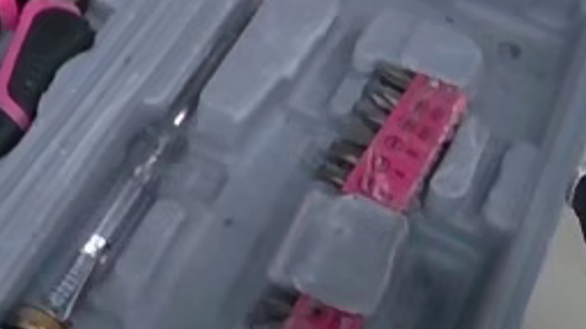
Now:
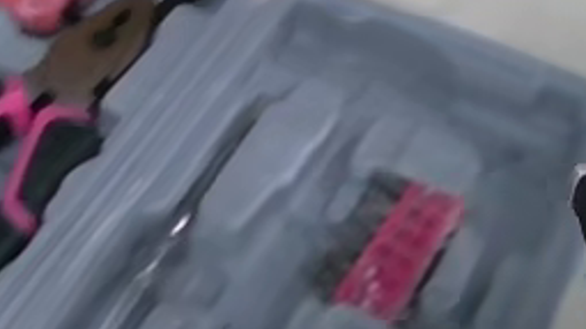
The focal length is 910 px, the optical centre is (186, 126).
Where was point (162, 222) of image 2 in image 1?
[160, 115]
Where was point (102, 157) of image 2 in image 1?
[95, 50]
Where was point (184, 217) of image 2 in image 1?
[183, 111]
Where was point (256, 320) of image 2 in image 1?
[261, 213]
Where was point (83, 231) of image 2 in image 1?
[81, 123]
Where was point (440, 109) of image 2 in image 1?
[438, 4]
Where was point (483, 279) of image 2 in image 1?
[489, 170]
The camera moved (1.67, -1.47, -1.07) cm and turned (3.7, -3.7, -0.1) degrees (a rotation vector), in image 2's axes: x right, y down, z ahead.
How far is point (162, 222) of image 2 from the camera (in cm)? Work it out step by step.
Match in image 1: (160, 115)
Lens distortion: small
Without the rotation = (160, 115) rotated by (-3.7, 3.7, 0.1) degrees = (219, 174)
Parallax in x = 219 - 162 = 57 px
Pixels from centre = 219 - 186 = 33 px
Depth = (focal length · move right - pixels from centre · move ahead) / parallax = (910 · 1.67 - 33 · (-1.07)) / 57 = (1519.7 - (-35.31)) / 57 = 1555.01 / 57 = 27.3 cm
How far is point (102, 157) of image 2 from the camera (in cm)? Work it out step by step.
Match in image 1: (95, 50)
Lens distortion: small
Without the rotation = (95, 50) rotated by (-3.7, 3.7, 0.1) degrees = (154, 109)
Parallax in x = 154 - 102 = 52 px
Pixels from centre = 154 - 186 = -32 px
Depth = (focal length · move right - pixels from centre · move ahead) / parallax = (910 · 1.67 - (-32) · (-1.07)) / 52 = (1519.7 - 34.24) / 52 = 1485.46 / 52 = 28.6 cm
